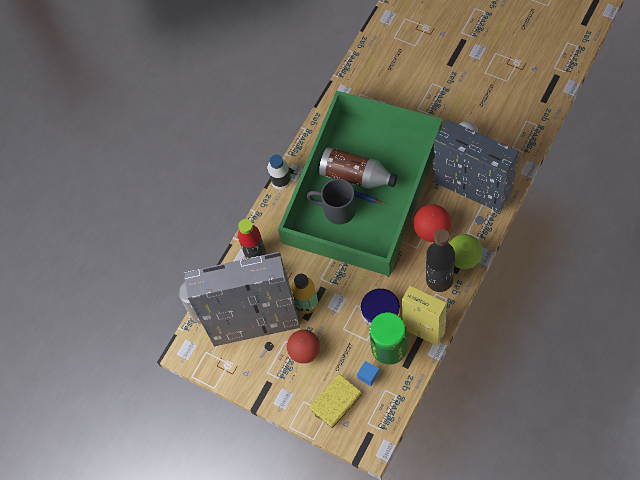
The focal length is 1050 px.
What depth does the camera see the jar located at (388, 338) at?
2.14 m.
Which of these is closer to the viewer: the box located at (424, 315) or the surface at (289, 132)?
The box located at (424, 315).
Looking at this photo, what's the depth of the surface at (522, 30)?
2.57 m.
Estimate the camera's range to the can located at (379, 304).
2.27 m.
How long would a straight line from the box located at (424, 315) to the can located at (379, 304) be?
0.16 m.
